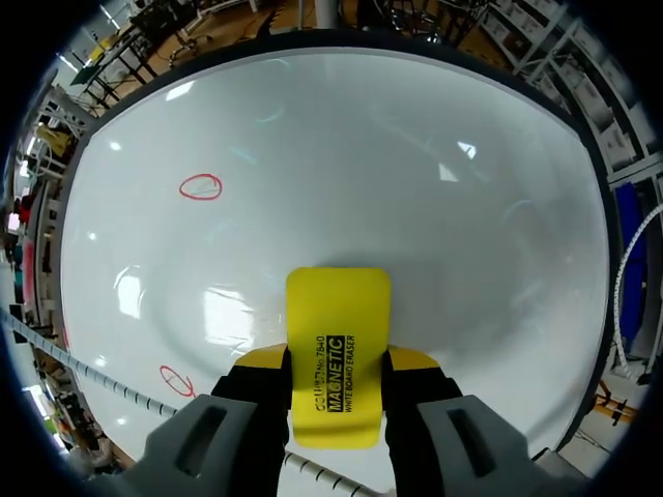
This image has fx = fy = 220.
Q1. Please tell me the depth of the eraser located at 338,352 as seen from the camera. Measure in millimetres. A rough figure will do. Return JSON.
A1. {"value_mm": 89}

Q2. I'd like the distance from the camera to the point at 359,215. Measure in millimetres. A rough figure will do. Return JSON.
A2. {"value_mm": 128}

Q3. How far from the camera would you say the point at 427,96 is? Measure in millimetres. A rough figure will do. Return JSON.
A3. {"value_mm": 136}

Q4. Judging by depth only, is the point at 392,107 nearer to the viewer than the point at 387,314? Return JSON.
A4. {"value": false}

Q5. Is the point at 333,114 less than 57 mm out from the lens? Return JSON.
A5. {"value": false}

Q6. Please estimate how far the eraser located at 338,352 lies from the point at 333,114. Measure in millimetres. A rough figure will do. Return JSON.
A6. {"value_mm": 151}

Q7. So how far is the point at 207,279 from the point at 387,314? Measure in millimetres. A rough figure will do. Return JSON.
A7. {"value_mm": 113}

